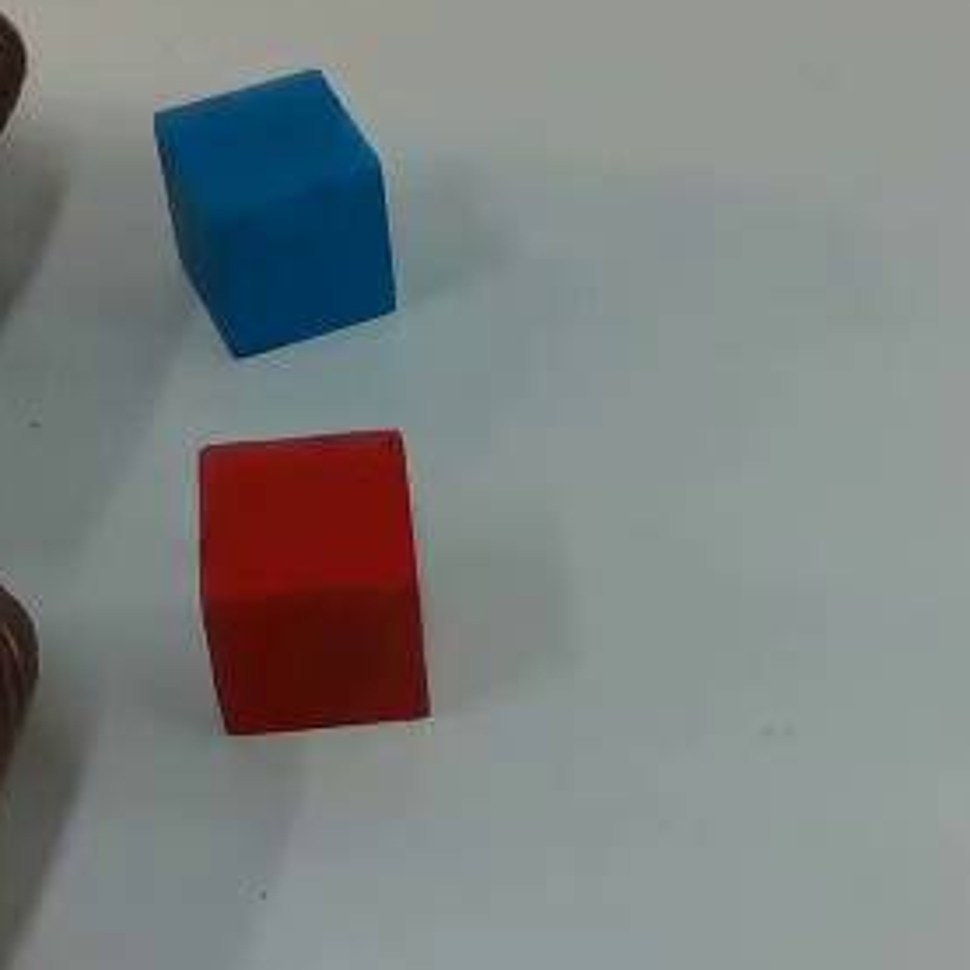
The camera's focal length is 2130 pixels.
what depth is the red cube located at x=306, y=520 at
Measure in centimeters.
It's 47.5 centimeters away.
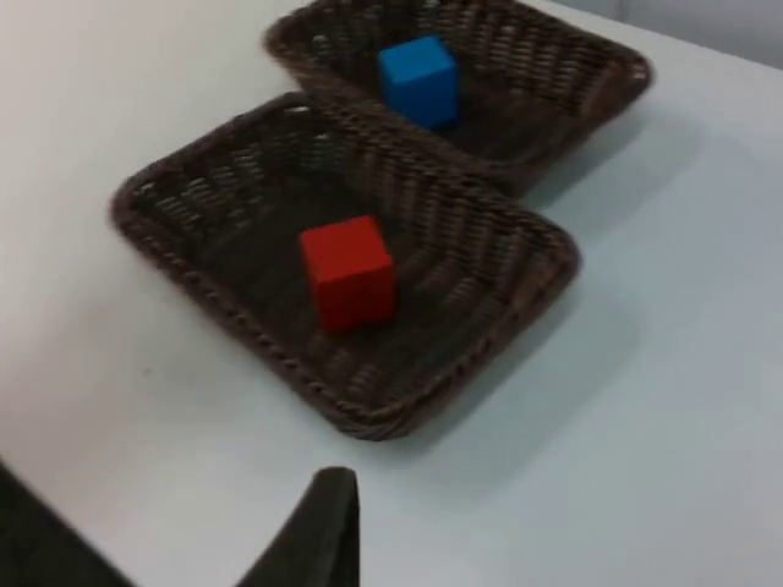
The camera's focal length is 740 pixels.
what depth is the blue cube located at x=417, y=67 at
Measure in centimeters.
It's 59.5 centimeters away.
